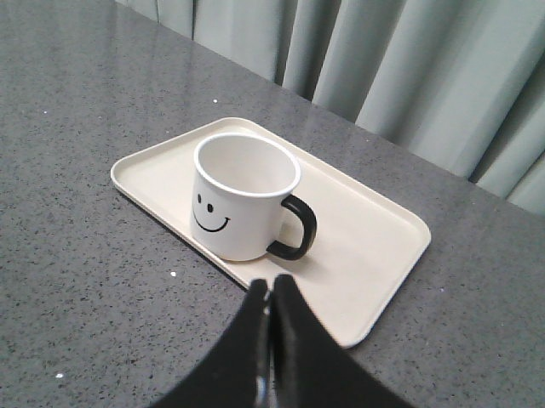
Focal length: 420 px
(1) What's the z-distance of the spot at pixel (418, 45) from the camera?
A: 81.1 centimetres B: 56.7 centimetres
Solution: B: 56.7 centimetres
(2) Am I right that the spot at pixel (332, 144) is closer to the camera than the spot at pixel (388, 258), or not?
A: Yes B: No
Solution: B: No
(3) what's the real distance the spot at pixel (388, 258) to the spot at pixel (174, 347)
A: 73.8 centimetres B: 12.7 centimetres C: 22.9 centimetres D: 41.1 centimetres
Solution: C: 22.9 centimetres
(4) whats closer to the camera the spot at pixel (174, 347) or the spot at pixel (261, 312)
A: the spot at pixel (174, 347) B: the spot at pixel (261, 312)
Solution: B: the spot at pixel (261, 312)
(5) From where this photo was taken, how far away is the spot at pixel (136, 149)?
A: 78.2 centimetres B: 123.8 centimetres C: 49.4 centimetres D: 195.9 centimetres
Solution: C: 49.4 centimetres
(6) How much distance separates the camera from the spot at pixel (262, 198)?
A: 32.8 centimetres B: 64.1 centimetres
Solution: A: 32.8 centimetres
